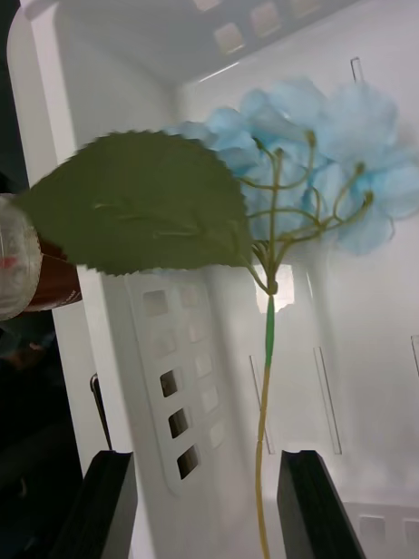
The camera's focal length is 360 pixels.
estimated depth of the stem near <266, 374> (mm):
253
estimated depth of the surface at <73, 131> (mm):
191
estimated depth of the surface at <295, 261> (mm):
248
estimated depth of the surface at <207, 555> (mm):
214
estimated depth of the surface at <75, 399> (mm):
353
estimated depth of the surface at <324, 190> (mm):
223
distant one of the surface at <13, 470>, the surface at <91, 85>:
surface at <13, 470>
